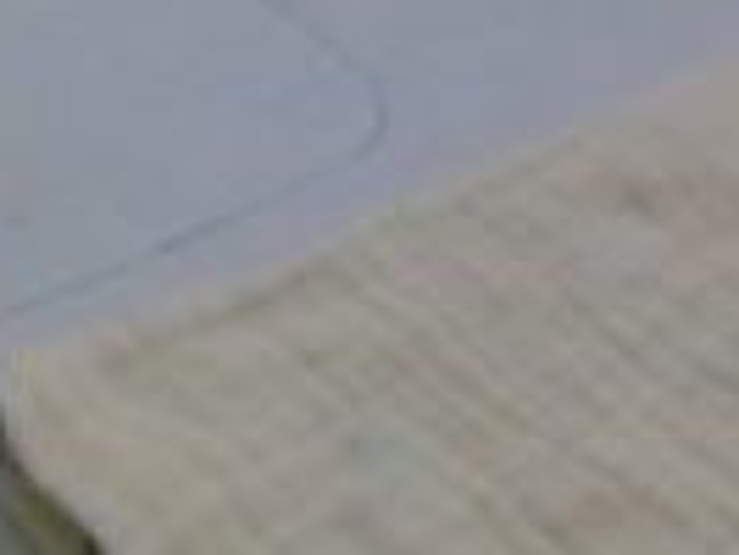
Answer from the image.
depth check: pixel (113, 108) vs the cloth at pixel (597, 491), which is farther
Pixel (113, 108)
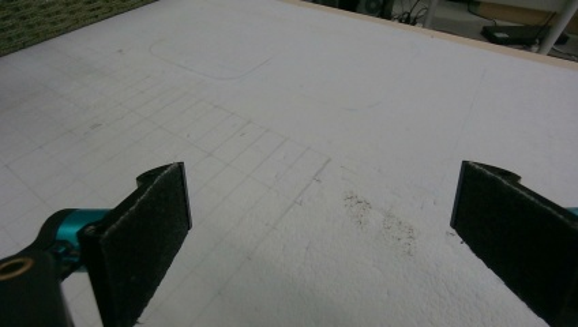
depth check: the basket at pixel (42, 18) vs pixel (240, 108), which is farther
The basket at pixel (42, 18)
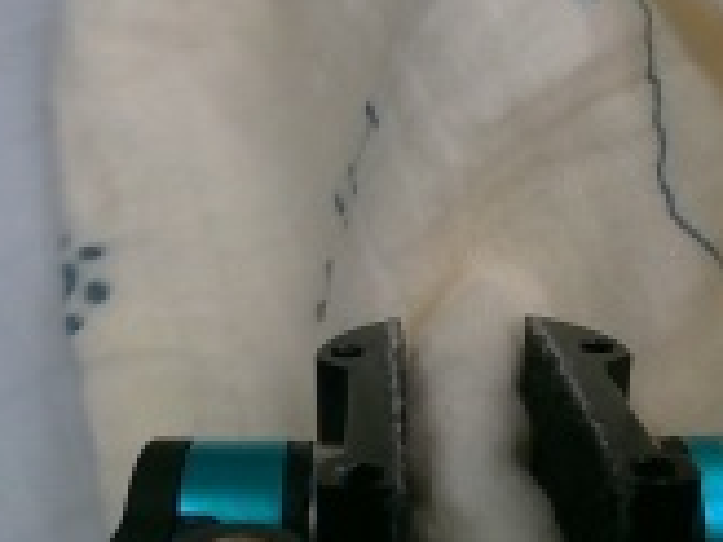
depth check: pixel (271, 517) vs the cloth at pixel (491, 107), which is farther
The cloth at pixel (491, 107)
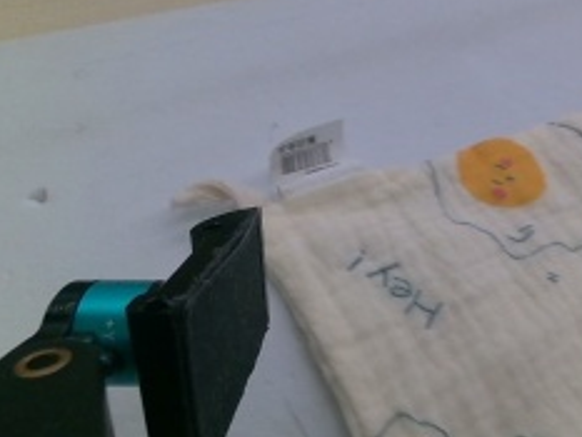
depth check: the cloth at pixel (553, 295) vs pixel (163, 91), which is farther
Pixel (163, 91)
